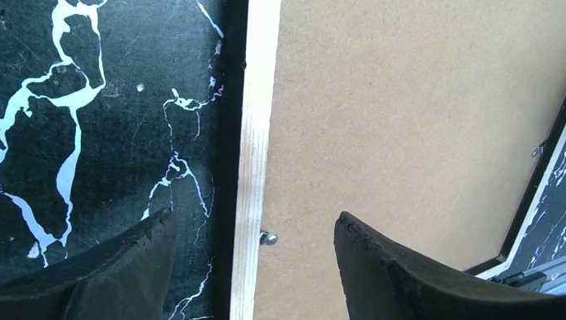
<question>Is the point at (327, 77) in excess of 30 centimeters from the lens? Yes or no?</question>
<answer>No</answer>
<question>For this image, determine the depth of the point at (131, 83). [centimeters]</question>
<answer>14.2 centimeters</answer>
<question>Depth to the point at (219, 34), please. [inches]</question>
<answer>6.1 inches</answer>
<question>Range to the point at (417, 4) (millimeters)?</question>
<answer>197 millimeters</answer>
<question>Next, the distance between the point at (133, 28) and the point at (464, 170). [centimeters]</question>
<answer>25.7 centimeters</answer>
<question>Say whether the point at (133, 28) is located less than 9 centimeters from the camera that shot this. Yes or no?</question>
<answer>No</answer>
